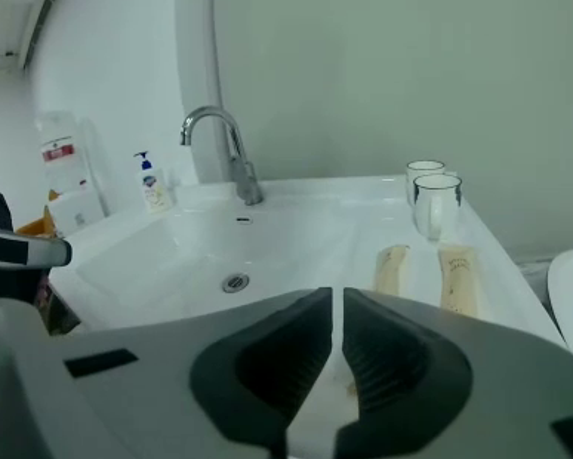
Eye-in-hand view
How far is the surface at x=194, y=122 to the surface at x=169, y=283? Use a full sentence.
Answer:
The distance from the surface at x=194, y=122 to the surface at x=169, y=283 is 414 mm.
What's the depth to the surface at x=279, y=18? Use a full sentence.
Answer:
The estimated depth of the surface at x=279, y=18 from the camera is 513 mm.
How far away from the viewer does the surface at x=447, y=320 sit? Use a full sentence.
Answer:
From the viewpoint of this photo, the surface at x=447, y=320 is 74 mm away.
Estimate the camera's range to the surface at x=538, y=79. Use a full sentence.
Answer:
The surface at x=538, y=79 lies at roughly 262 mm from the camera.
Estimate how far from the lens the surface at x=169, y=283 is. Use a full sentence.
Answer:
From the viewpoint of this photo, the surface at x=169, y=283 is 601 mm away.
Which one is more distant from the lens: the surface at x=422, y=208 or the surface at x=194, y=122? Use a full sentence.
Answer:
In this photo, of the surface at x=422, y=208 and the surface at x=194, y=122, the more distant one is the surface at x=194, y=122.
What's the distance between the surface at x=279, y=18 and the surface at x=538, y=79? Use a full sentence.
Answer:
distance from the surface at x=279, y=18 to the surface at x=538, y=79 is roughly 808 mm
